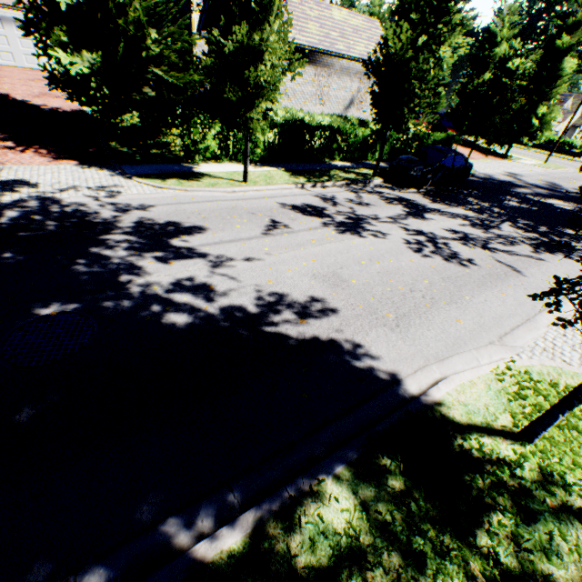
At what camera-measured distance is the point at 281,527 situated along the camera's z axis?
107 inches

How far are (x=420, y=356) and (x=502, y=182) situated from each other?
18794mm

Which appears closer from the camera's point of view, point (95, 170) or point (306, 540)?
point (306, 540)

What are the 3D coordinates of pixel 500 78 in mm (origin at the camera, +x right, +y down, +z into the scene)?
(11024, -11168, 15305)

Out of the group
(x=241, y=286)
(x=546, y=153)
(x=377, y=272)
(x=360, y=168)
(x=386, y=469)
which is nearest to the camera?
(x=386, y=469)

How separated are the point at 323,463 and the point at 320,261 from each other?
469cm

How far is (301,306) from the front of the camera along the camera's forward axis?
18.4ft

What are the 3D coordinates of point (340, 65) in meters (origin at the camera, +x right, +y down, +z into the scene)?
(2.91, -13.20, 17.06)

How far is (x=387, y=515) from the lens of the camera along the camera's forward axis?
9.60 ft

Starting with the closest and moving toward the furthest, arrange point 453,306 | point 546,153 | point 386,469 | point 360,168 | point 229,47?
1. point 386,469
2. point 453,306
3. point 229,47
4. point 360,168
5. point 546,153

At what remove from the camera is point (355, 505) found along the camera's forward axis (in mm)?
2938

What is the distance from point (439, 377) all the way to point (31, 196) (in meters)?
10.6

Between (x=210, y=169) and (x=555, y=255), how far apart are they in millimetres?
12638

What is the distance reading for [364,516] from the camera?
111 inches

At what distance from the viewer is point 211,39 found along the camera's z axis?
25.6 ft

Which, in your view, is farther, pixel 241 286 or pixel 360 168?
pixel 360 168

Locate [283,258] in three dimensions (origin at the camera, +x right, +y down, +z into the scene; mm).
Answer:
(-185, -773, 6969)

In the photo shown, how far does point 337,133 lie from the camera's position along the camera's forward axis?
16.0 m

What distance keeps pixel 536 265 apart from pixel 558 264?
3.22 ft

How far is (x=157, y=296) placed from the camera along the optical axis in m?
5.27

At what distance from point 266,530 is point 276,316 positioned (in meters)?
3.14

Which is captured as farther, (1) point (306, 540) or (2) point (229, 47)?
(2) point (229, 47)

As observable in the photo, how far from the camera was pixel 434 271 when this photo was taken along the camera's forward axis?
24.4 feet
